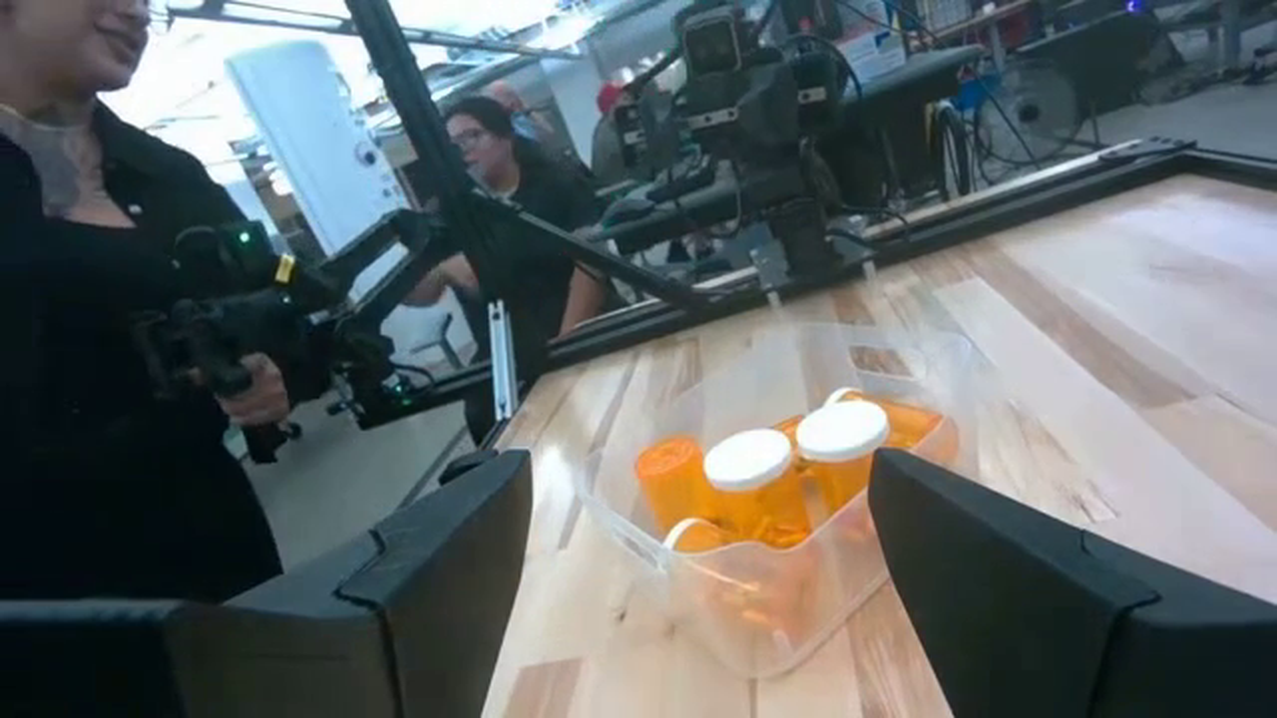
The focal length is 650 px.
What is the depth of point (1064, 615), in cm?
6.4
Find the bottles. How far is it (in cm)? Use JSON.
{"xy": [749, 469], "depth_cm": 31.0}
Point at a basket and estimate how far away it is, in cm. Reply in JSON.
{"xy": [801, 569], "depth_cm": 28.3}
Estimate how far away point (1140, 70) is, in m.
3.528
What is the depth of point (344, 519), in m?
2.693
